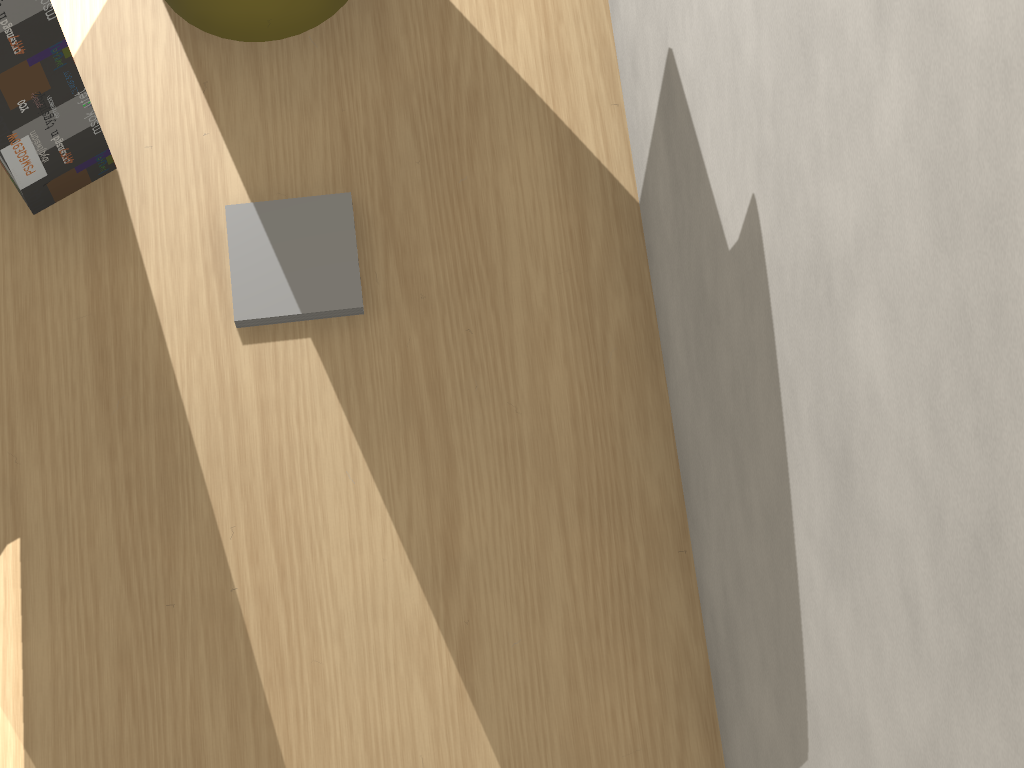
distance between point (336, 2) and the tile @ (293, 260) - 112 mm
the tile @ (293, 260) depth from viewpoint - 674 mm
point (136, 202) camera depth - 689 mm
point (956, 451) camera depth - 319 mm
